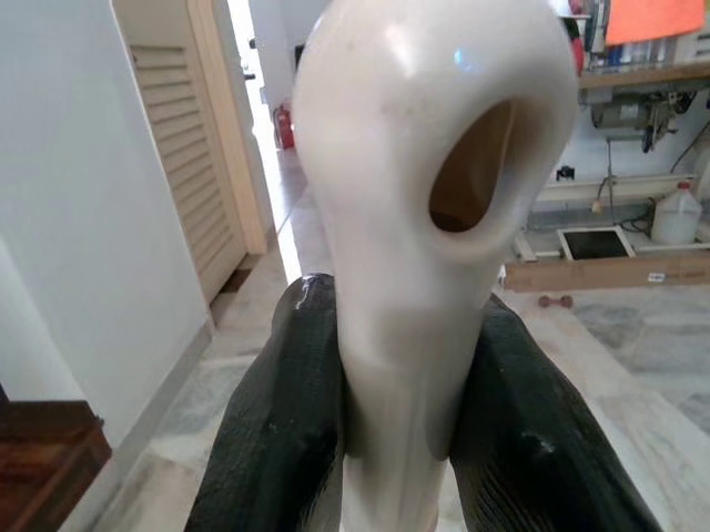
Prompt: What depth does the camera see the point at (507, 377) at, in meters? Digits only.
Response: 0.062

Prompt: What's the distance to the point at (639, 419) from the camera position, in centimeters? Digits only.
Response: 102.7

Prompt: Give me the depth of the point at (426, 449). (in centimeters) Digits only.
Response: 7.5

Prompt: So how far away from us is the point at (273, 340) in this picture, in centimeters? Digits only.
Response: 6.7

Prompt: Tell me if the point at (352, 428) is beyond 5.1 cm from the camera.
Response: yes

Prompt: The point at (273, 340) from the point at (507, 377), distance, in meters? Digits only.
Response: 0.033

